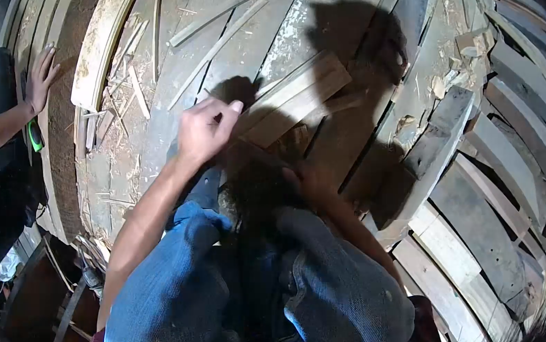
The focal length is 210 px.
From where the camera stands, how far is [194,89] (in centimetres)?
42.2

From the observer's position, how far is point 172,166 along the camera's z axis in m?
0.297

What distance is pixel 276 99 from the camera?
0.400 metres

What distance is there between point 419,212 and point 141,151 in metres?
0.873

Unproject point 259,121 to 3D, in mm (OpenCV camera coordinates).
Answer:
(-26, -98, 418)

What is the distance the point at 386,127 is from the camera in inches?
19.62

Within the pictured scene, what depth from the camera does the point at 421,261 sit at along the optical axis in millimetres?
579

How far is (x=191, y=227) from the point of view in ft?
0.840

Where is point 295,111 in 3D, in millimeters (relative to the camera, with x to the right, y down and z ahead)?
(46, -119, 414)

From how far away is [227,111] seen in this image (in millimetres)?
301

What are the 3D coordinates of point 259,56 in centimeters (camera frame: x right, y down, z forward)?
(-2.7, -24.4, 40.6)

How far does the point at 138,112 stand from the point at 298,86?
15.09 inches

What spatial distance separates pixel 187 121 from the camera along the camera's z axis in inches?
11.30

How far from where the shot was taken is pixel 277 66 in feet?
1.375

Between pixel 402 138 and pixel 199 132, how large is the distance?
1.623ft
